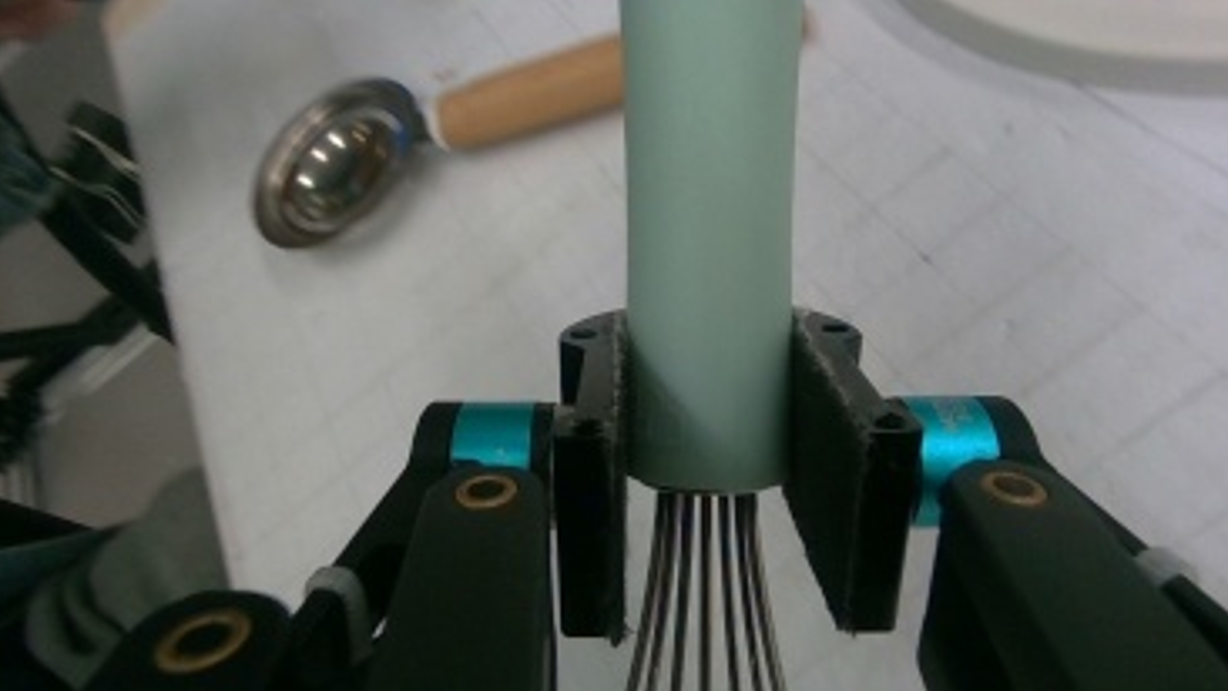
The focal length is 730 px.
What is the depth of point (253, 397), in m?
0.252
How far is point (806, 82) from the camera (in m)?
0.209
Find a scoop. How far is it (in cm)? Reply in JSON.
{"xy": [337, 159], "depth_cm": 26.7}
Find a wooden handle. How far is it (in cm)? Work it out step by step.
Pixel: (545, 92)
Opposite edges: (520, 64), (541, 128)
Span in the image = √((541 - 520)² + (128 - 64)²) = 67 px
Real span ≈ 2.0 cm
Distance from the camera = focal length × real span / span in the image = 730 × 2.0 / 67 = 21.8 cm
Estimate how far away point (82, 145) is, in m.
1.375
